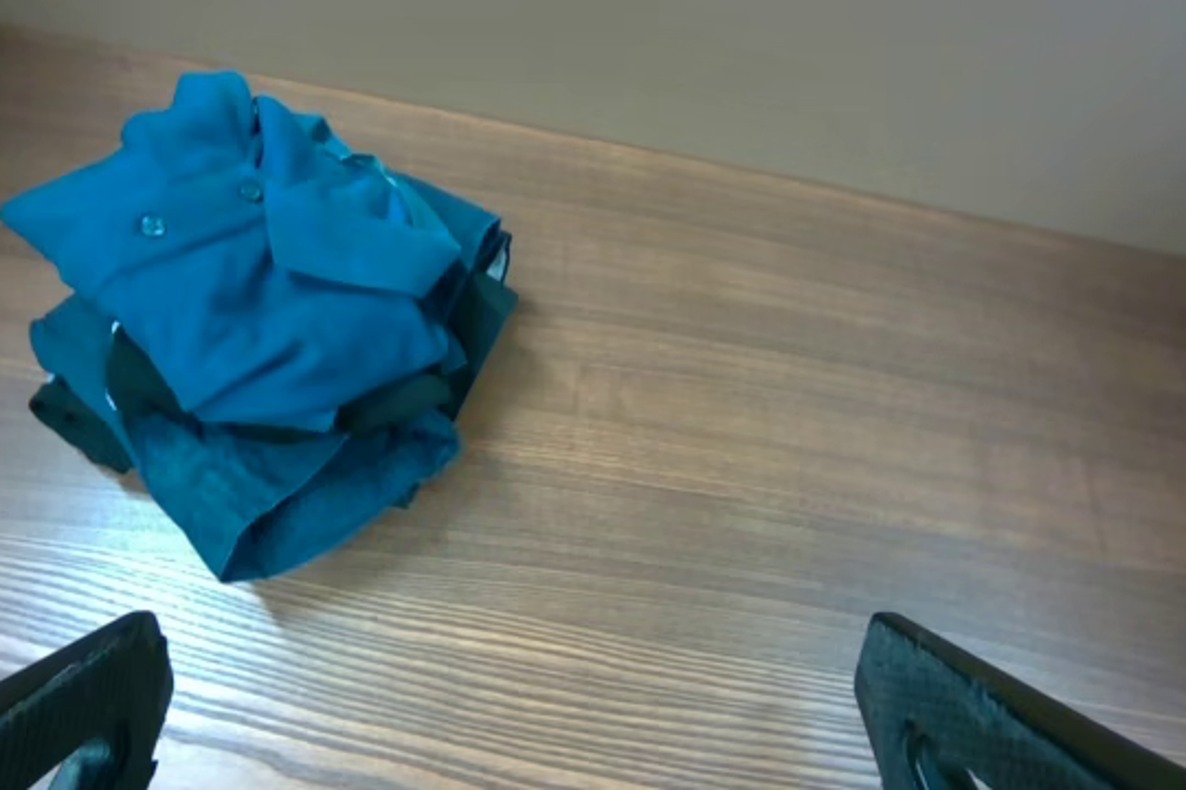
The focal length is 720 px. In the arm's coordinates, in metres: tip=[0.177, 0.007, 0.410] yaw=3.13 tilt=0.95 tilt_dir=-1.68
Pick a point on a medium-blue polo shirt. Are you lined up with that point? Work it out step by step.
Medium-blue polo shirt: pixel (233, 262)
Where the gripper would land if it went straight down: (429, 747)
Error right in the picture ≈ -0.127 m
Error up in the picture ≈ 0.234 m
Picture right, in the arm's axes = (cos(yaw), sin(yaw)) = (cos(3.13), sin(3.13)) = (-1.000, 0.012)
Picture up, in the arm's axes = (-sin(yaw), cos(yaw)) = (-0.012, -1.000)
Move = error right × picture right + error up × picture up = -0.127 × (-1.000, 0.012) + 0.234 × (-0.012, -1.000) = (0.124, -0.236) m
New position = tip + move = (0.177, 0.007) + (0.124, -0.236) = (0.301, -0.229) m
Length of the move = √(0.124² + (-0.236)²) = 0.267 m
Lined up (within 0.02 m)? 0.267 ≥ 0.02, so no
